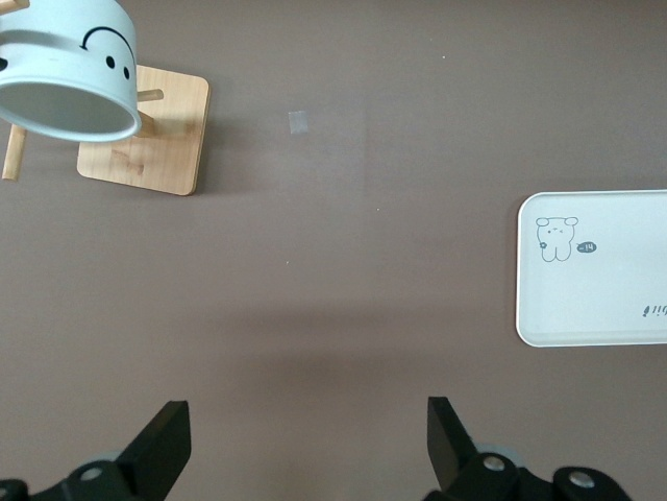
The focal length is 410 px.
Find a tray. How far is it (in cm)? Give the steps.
Location: (591, 256)
Edges: (591, 192), (591, 344)
Size in pixels = 344 - 192 = 152 px
True size: about 21.9 cm
Distance = focal length * true size / size in pixels = 410 * 21.9 / 152 = 59.1 cm
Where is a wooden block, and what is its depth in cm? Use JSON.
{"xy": [161, 162], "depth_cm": 54.8}
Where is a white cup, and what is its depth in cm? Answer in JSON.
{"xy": [68, 51], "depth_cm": 26.8}
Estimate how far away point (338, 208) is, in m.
0.56
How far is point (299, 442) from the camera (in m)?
0.60
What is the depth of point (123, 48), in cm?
30.2
